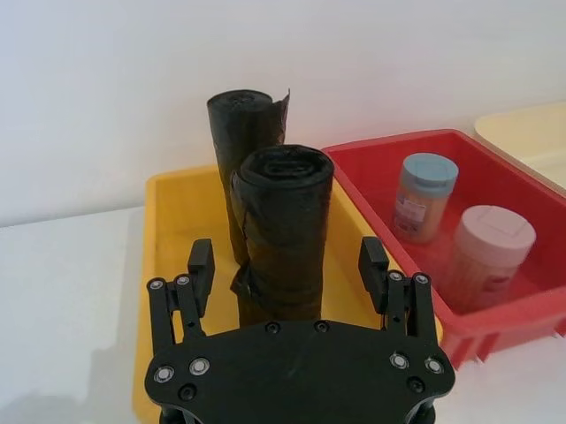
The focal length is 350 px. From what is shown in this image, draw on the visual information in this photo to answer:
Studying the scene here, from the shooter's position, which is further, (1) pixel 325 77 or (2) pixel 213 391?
(1) pixel 325 77

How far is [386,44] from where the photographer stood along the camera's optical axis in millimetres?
423

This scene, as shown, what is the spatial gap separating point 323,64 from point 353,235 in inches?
8.93

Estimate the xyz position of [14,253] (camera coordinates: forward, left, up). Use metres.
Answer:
(0.394, 0.306, -0.046)

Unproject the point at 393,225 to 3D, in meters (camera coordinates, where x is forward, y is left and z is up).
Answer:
(0.396, -0.126, -0.014)

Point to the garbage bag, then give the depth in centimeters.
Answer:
[283, 221], 18.8 centimeters

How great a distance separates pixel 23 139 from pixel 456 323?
0.466 meters

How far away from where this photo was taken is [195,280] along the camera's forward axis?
15.6 centimetres

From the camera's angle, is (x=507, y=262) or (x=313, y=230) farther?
(x=507, y=262)

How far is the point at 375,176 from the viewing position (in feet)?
1.513

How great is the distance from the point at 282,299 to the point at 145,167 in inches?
11.80

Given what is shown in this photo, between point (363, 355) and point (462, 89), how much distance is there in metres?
0.490

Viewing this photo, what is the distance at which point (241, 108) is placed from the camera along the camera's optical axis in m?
0.250

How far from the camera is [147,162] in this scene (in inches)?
17.41

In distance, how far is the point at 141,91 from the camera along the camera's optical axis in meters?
0.392

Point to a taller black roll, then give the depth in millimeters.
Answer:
[241,115], 246 millimeters

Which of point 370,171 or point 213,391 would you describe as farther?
point 370,171

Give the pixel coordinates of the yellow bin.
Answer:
(172, 212)

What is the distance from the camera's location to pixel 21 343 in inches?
12.06

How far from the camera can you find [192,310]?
0.142 meters
